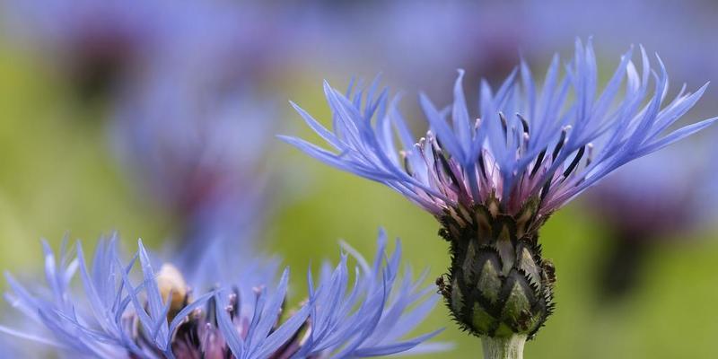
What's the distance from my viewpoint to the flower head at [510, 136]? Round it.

22 centimetres.

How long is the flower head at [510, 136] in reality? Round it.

5 centimetres.

